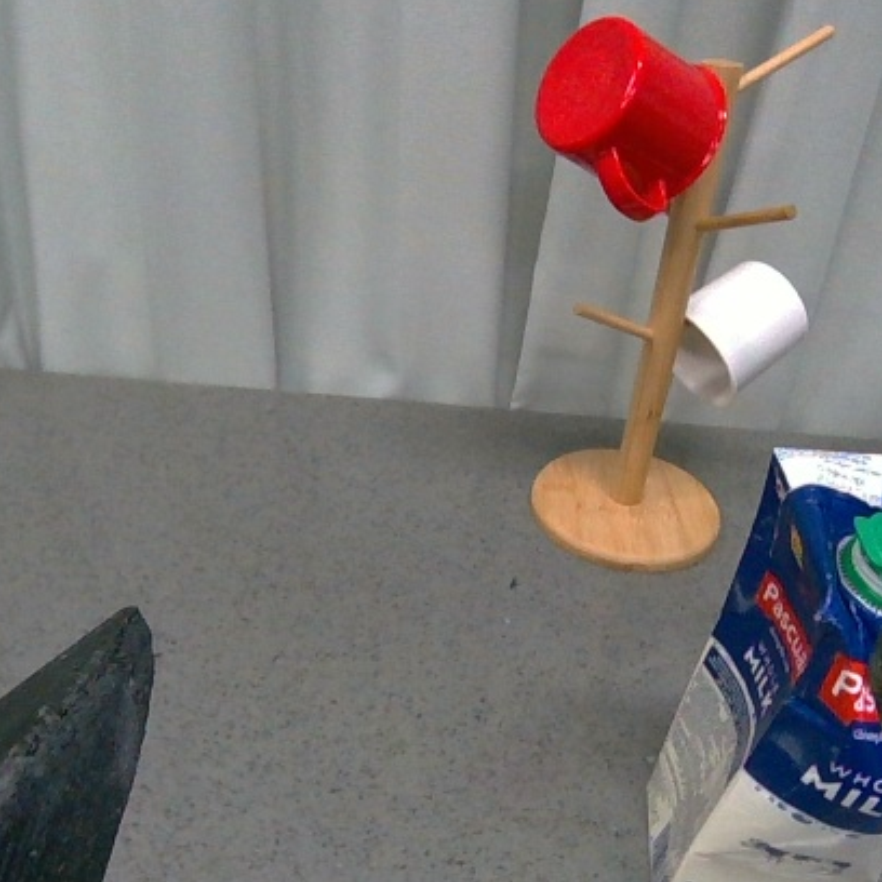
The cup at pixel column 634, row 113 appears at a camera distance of 397 millimetres.
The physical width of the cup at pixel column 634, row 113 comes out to 92 millimetres.
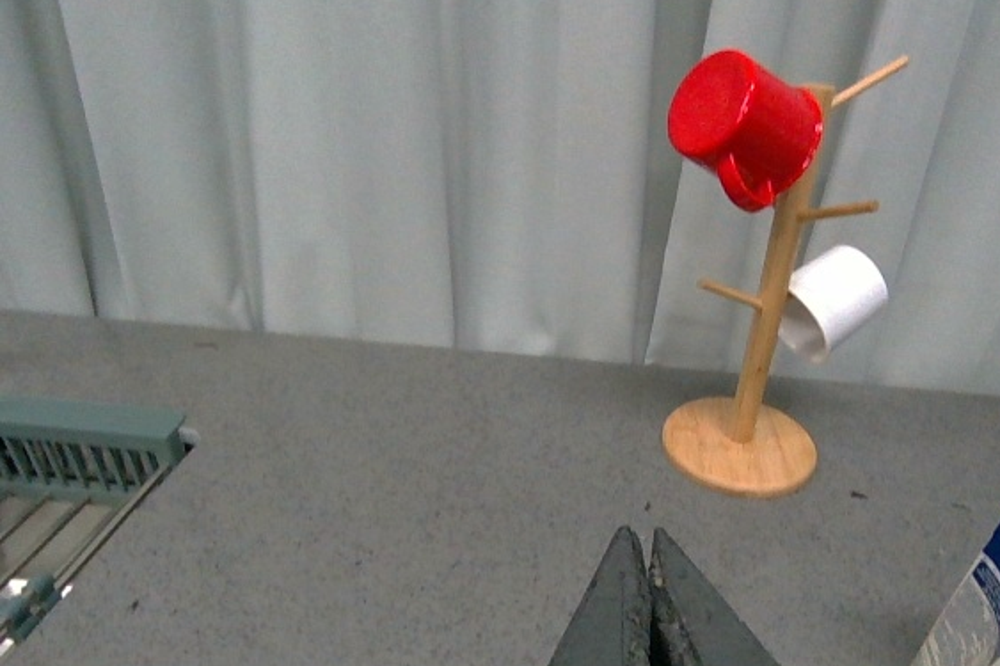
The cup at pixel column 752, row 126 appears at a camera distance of 407 millimetres.
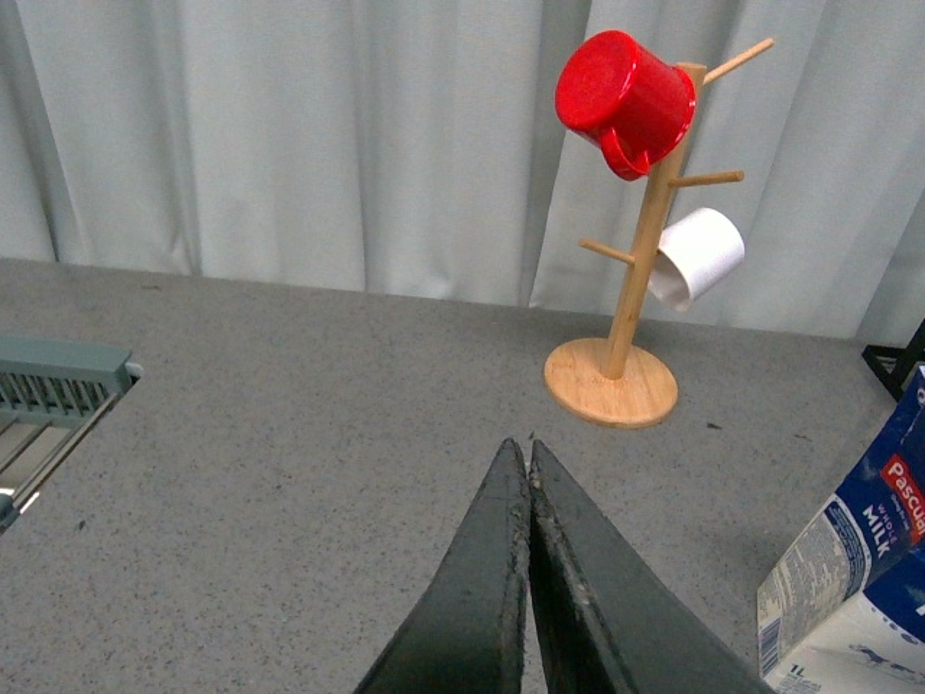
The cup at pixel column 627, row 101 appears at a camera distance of 361 millimetres.
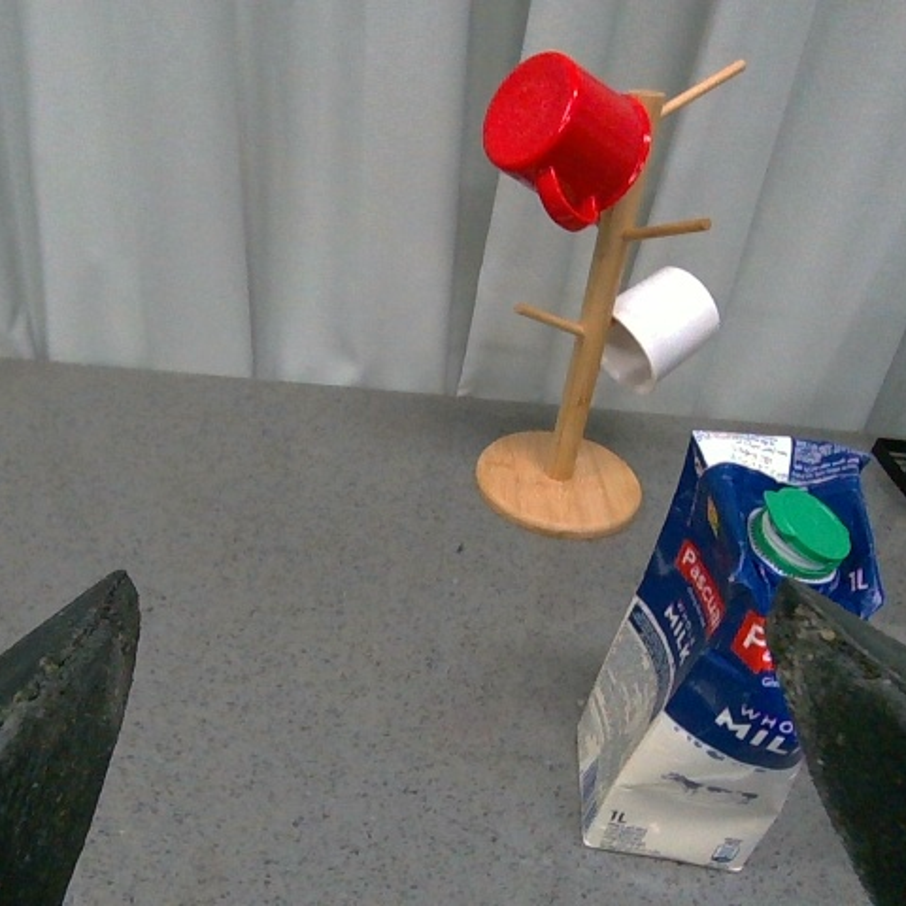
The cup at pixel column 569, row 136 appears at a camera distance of 395 millimetres.
